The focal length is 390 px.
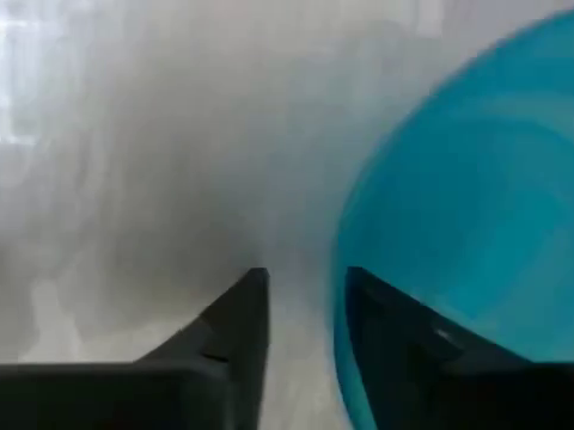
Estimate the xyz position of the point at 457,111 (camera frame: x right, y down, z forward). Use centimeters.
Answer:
(5.3, -3.2, 12.2)

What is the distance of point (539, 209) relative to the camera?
4.95 inches

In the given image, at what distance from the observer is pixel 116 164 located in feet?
0.345

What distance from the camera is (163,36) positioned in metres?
0.102

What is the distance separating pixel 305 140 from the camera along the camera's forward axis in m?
0.121

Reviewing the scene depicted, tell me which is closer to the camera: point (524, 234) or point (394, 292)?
point (394, 292)

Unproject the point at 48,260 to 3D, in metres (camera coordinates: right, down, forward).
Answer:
(-0.066, 0.013, 0.104)

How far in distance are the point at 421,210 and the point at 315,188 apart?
33 mm

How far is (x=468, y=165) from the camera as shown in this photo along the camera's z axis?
120mm

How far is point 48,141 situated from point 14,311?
4.7cm

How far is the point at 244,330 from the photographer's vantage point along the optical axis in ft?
0.232

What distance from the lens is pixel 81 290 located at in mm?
109

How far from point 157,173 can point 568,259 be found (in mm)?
134

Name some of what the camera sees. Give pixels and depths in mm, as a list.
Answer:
- small turquoise-blue bowl (506, 190): 123 mm

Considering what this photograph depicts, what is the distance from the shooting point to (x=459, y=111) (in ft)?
0.400

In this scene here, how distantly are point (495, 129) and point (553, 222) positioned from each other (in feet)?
0.118
